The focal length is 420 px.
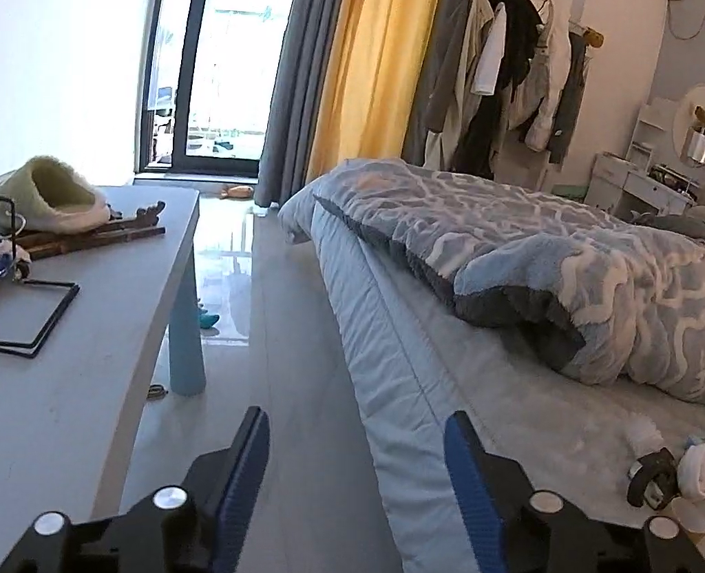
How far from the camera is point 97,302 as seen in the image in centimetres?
39.0

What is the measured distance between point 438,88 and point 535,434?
1.648 meters

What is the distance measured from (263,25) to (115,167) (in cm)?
103.7

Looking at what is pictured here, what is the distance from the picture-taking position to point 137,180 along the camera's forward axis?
6.406 feet

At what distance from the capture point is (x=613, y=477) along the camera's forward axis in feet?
1.023

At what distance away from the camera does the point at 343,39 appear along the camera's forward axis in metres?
1.641

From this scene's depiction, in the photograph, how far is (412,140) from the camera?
1.954 meters

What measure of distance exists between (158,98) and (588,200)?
8.585 ft

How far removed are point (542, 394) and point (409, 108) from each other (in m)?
1.753

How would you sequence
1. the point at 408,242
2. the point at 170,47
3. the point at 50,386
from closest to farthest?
the point at 50,386 < the point at 408,242 < the point at 170,47

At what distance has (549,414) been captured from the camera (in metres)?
0.386

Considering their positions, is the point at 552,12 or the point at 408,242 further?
the point at 552,12

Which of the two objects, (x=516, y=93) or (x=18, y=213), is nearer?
(x=18, y=213)

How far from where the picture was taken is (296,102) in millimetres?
1735

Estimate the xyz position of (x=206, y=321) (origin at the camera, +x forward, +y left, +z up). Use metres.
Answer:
(1.113, 0.402, -0.092)

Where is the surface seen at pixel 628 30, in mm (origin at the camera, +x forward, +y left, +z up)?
(1886, -1727, 1654)

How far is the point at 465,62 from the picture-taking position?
5.221ft

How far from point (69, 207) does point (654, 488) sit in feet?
2.453

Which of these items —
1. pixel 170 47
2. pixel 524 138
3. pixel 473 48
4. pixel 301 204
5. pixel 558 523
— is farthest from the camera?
pixel 524 138

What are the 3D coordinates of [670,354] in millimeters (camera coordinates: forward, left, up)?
(438, -421, -83)

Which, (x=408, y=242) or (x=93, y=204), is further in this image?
(x=408, y=242)

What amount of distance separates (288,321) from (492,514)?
1172 mm

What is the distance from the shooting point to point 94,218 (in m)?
0.470
